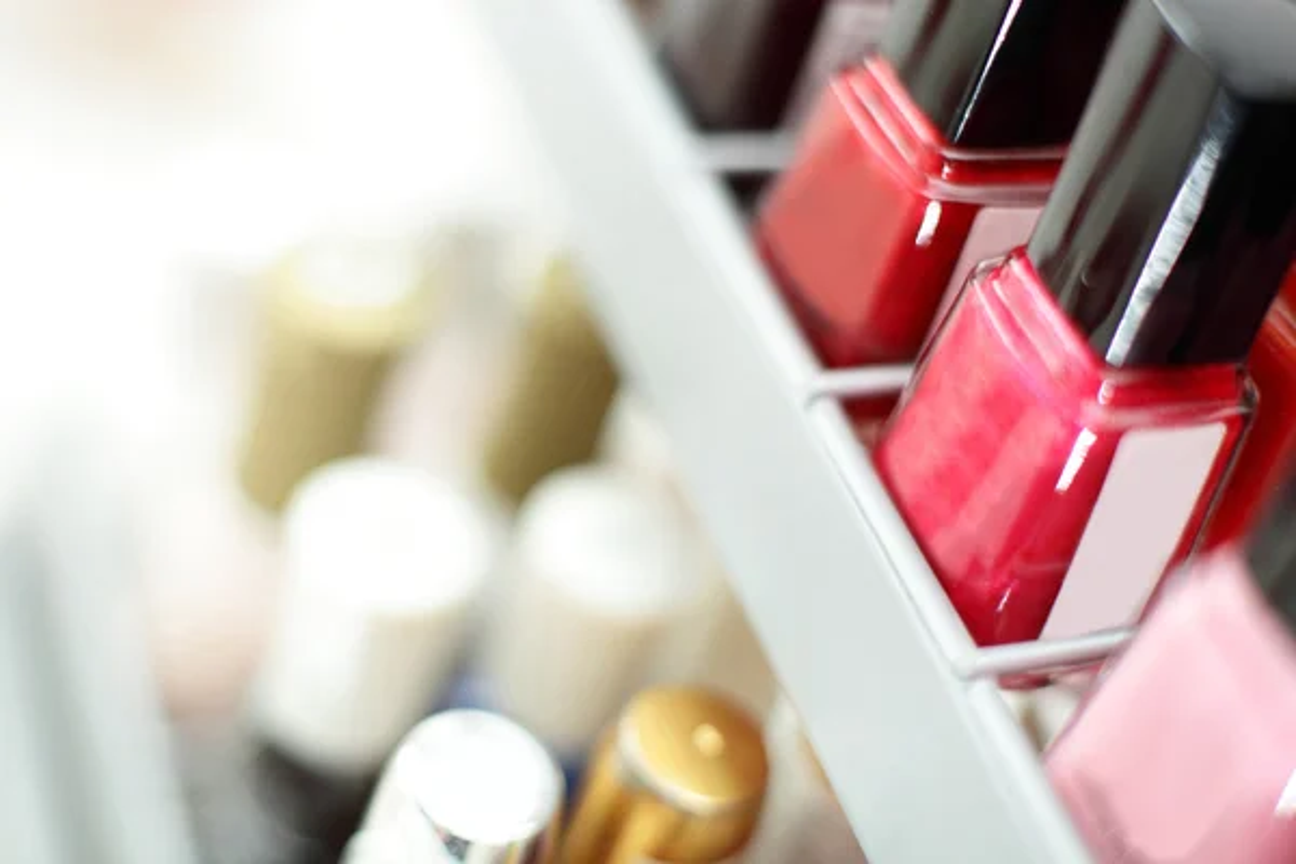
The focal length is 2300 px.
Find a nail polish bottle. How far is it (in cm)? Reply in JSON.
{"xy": [279, 448], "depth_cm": 28.0}
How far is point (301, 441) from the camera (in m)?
0.279
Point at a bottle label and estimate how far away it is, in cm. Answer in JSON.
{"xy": [1135, 525], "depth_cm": 19.5}
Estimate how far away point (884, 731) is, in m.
0.188
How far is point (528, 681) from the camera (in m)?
0.256
